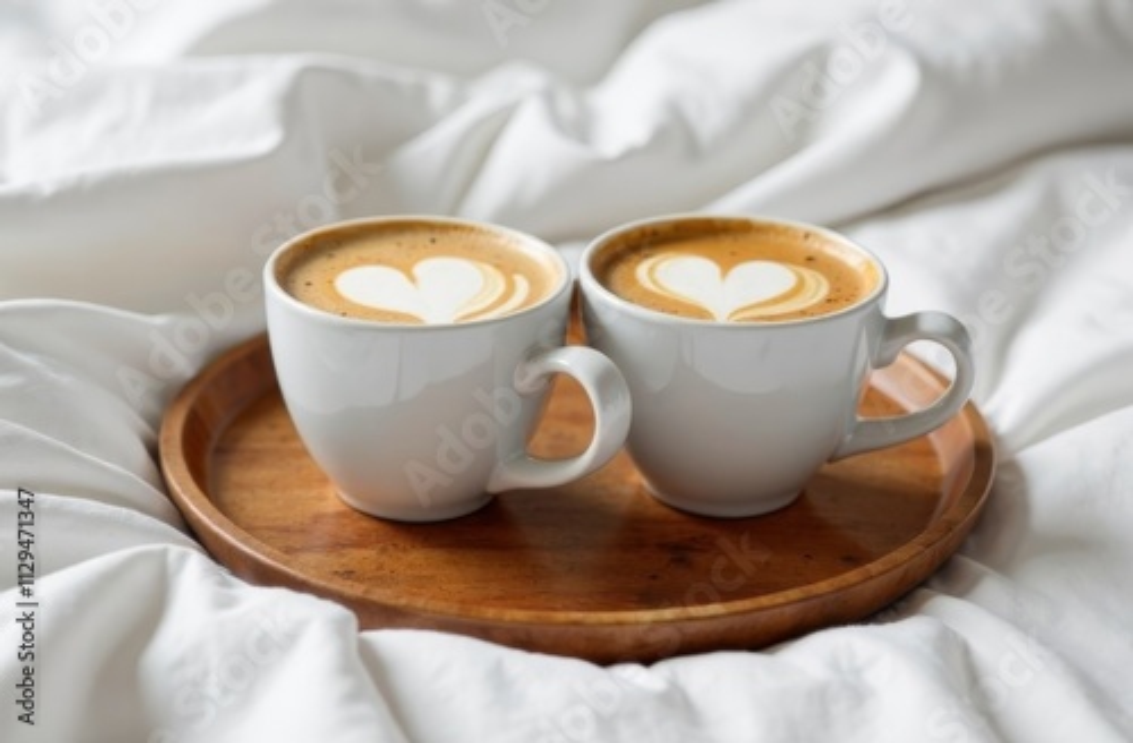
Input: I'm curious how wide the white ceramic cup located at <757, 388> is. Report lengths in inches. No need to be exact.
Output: Around 3 inches across.
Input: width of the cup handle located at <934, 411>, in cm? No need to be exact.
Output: Best guess: 3 centimeters.
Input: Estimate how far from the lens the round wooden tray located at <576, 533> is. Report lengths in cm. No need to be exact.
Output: The depth is 74 centimeters.
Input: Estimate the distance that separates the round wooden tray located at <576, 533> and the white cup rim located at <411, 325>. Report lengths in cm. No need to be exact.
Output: 9 centimeters or so.
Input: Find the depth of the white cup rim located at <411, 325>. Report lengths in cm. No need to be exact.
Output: Its depth is about 70 centimeters.
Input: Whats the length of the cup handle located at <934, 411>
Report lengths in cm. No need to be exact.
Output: 6 centimeters or so.
